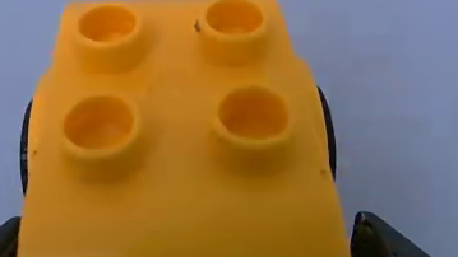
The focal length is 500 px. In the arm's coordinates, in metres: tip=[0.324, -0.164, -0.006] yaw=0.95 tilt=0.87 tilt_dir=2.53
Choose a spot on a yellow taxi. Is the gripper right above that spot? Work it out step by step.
Yellow taxi: at (180, 157)
Spot straight below the gripper: (191, 243)
Error right in the image ≈ -0.001 m
Error up in the image ≈ 0.008 m
Image right, in the arm's axes = (cos(yaw), sin(yaw)) = (cos(0.95), sin(0.95)) = (0.582, 0.813)
Image up, in the arm's axes = (-sin(yaw), cos(yaw)) = (-0.813, 0.582)
Move = error right * image right + error up * image up = -0.001 * (0.582, 0.813) + 0.008 * (-0.813, 0.582) = (-0.007, 0.004) m
Target = tip + move = (0.324, -0.164) + (-0.007, 0.004) = (0.317, -0.160) m
Distance to move = sqrt((-0.007)^2 + 0.004^2) = 0.008 m
Lined up (within 0.02 m)? 0.008 < 0.02, so yes
